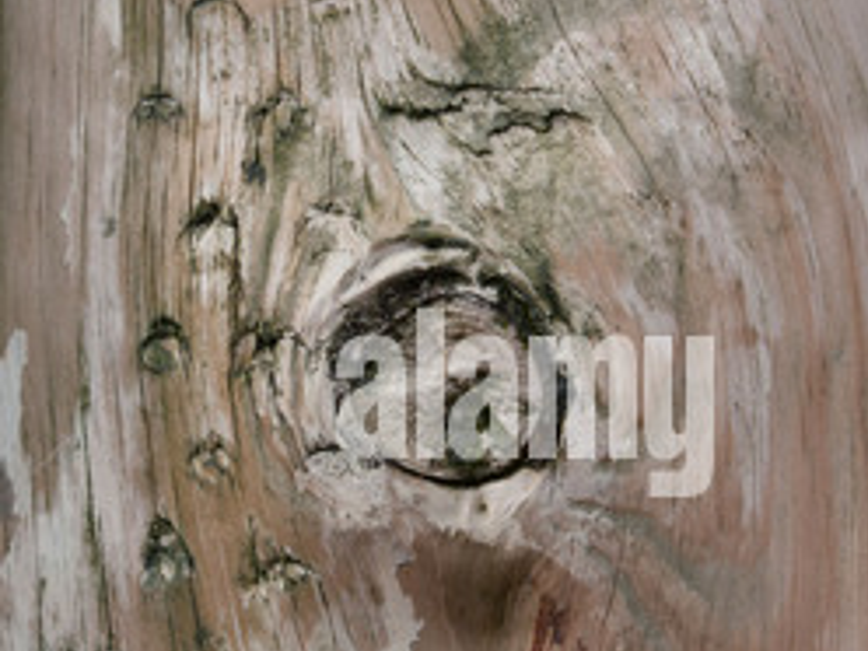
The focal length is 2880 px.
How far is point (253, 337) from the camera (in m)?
0.696
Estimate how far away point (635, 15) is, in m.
0.706
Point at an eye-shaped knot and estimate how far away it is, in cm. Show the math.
Pixel: (446, 365)
Edge pixels: (383, 253), (509, 474)
Size in pixels = sqrt((509 - 383)^2 + (474 - 253)^2) = 254 px
Actual size ≈ 6.0 cm
Distance = focal length * actual size / size in pixels = 2880 * 6.0 / 254 = 68.0 cm
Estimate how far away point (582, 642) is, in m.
0.706
